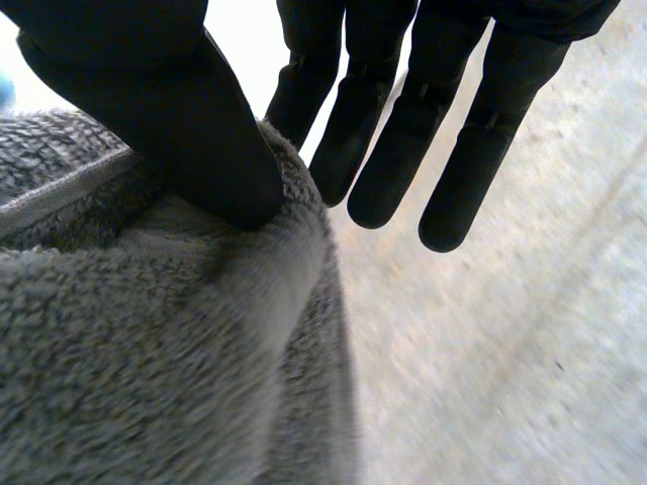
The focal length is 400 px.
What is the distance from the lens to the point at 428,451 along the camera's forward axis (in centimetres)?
64.3

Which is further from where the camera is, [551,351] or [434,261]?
[434,261]

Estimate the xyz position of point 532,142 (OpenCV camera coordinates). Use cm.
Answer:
(41.1, -18.7, 76.7)

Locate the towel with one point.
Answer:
(132, 354)

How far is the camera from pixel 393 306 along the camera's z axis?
0.784m

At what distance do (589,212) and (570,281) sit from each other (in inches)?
4.92

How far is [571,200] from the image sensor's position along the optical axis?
0.684m

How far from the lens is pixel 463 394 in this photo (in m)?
0.650

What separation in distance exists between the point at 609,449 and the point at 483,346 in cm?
20.4

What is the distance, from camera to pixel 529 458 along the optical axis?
1.861 feet

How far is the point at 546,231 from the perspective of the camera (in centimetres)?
68.5

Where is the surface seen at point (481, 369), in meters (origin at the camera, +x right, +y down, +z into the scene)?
(0.266, 0.214, 0.651)

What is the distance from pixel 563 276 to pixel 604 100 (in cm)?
34.9

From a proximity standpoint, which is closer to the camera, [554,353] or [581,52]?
[554,353]

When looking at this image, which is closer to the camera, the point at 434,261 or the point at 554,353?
the point at 554,353

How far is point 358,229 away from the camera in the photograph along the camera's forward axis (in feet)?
2.994

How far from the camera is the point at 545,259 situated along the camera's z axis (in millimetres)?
667

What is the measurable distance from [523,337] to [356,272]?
349 mm
